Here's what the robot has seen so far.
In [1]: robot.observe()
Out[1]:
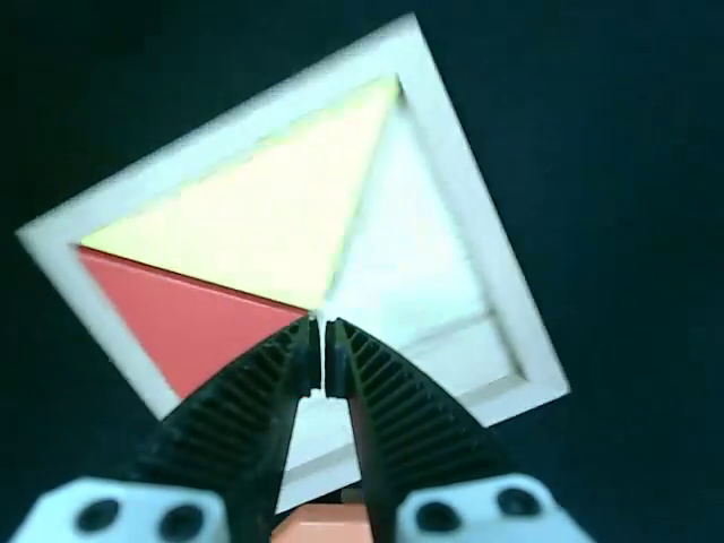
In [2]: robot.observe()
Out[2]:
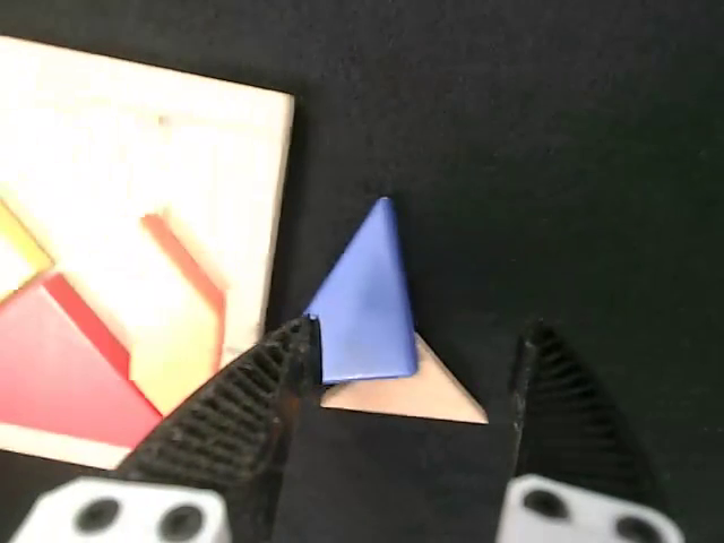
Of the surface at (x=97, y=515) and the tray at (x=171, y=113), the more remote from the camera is the tray at (x=171, y=113).
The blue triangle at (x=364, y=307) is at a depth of 14.0 centimetres.
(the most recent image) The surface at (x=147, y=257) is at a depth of 13.7 centimetres.
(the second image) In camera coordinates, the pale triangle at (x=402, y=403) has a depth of 14.9 centimetres.
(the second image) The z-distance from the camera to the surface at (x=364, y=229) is 13.7 centimetres.
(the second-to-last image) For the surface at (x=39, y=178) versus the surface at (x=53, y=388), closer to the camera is the surface at (x=39, y=178).
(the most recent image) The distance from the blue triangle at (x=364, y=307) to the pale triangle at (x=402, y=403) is 3.2 centimetres.
